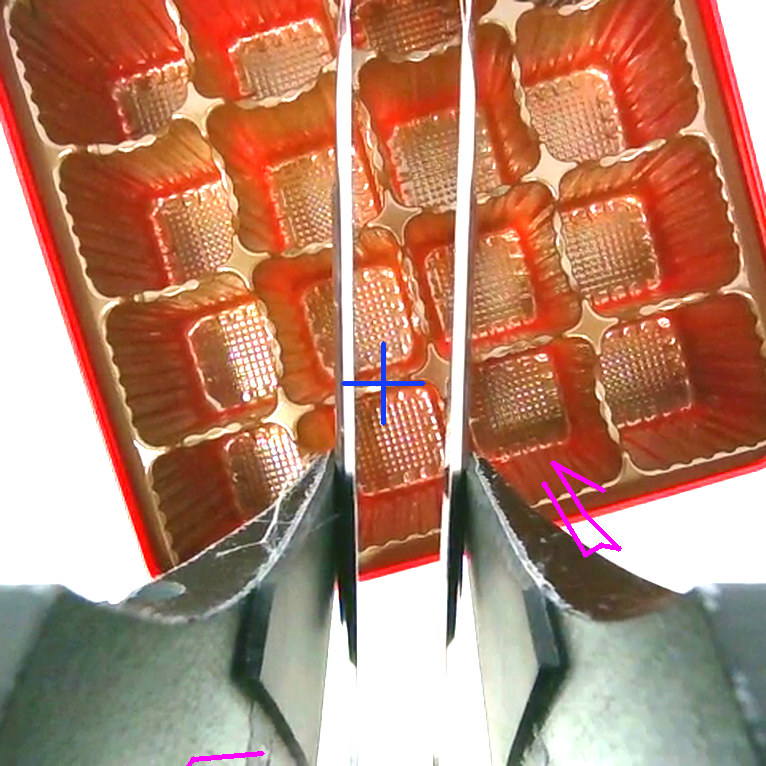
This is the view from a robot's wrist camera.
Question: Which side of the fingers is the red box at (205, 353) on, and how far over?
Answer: 3 in left

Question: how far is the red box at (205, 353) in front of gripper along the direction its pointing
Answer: 3 in

